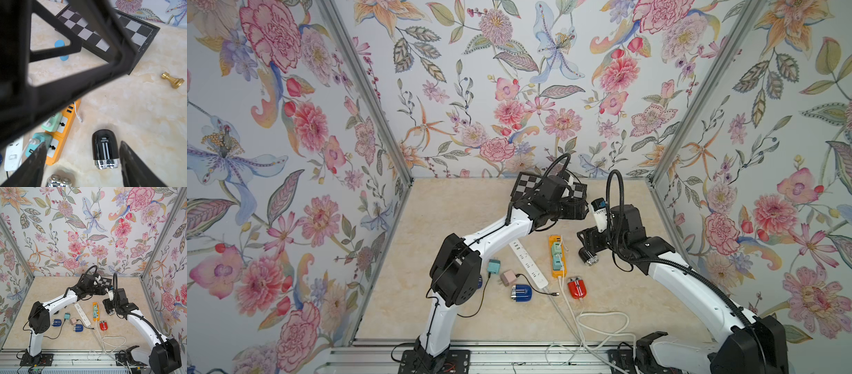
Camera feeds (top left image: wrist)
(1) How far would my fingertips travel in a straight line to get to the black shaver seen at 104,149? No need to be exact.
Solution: approximately 6 in
